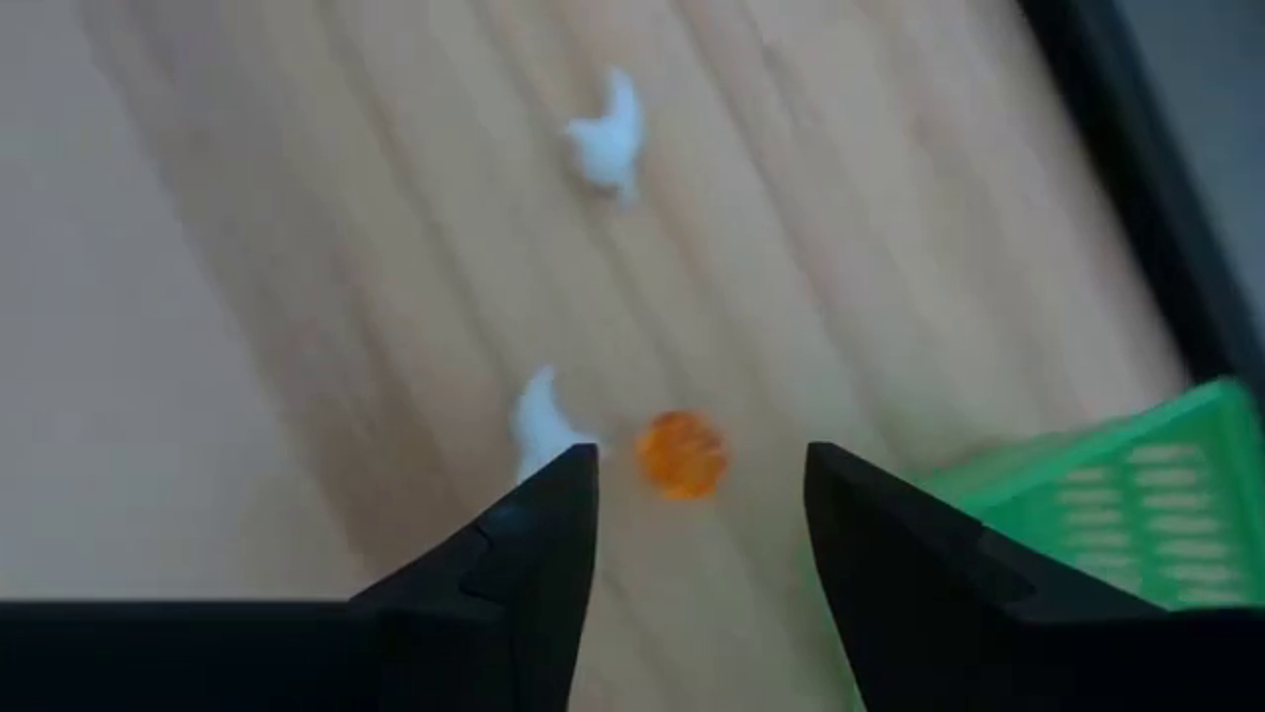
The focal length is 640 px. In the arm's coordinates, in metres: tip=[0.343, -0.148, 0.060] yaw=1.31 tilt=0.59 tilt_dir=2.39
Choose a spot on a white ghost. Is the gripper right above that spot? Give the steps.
White ghost: pixel (607, 137)
Going straight down, the gripper lands at: (604, 462)
Gap right in the picture ≈ -0.004 m
Gap up in the picture ≈ 0.087 m
Picture right, in the arm's axes = (cos(yaw), sin(yaw)) = (cos(1.31), sin(1.31)) = (0.258, 0.966)
Picture up, in the arm's axes = (-sin(yaw), cos(yaw)) = (-0.966, 0.258)
Move = gap right × picture right + gap up × picture up = -0.004 × (0.258, 0.966) + 0.087 × (-0.966, 0.258) = (-0.085, 0.019) m
Goal = tip + move = (0.343, -0.148) + (-0.085, 0.019) = (0.258, -0.129) m
Length of the move = √((-0.085)² + 0.019²) = 0.087 m
Lined up (within 0.02 m)? 0.087 ≥ 0.02, so no
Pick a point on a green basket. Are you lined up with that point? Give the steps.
Green basket: pixel (1131, 495)
Going straight down, the gripper lands at: (604, 462)
Gap right in the picture ≈ 0.137 m
Gap up in the picture ≈ -0.008 m
Picture right, in the arm's axes = (cos(yaw), sin(yaw)) = (cos(1.31), sin(1.31)) = (0.258, 0.966)
Picture up, in the arm's axes = (-sin(yaw), cos(yaw)) = (-0.966, 0.258)
Move = gap right × picture right + gap up × picture up = 0.137 × (0.258, 0.966) + (-0.008) × (-0.966, 0.258) = (0.043, 0.130) m
Goal = tip + move = (0.343, -0.148) + (0.043, 0.130) = (0.386, -0.018) m
Length of the move = √(0.043² + 0.130²) = 0.137 m
Lined up (within 0.02 m)? 0.137 ≥ 0.02, so no
